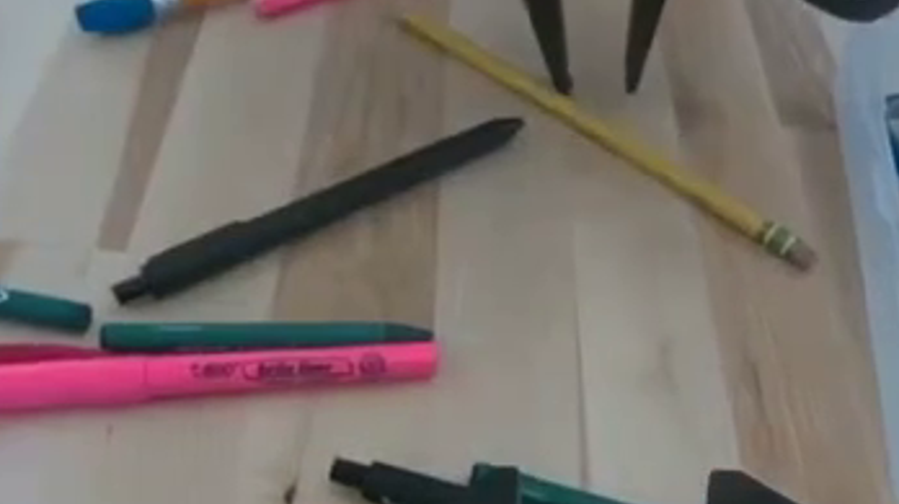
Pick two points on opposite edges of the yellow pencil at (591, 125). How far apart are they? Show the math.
Real size ≈ 17.8 cm
Edge pixels: (411, 15), (812, 261)
Apparent size = √((812 - 411)² + (261 - 15)²) = 470 px
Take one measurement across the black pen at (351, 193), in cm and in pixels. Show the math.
Real size ≈ 14.3 cm
Edge pixels: (114, 295), (520, 121)
Apparent size = √((520 - 114)² + (295 - 121)²) = 442 px
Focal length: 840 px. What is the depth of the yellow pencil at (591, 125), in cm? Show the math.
Depth = focal length · real size / apparent size = 840 · 17.8 / 470 = 31.8 cm
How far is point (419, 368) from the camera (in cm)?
22.9
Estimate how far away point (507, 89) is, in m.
0.312
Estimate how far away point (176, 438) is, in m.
0.212
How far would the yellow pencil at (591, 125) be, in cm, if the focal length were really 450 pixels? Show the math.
Depth = focal length · real size / apparent size = 450 · 17.8 / 470 = 17.0 cm
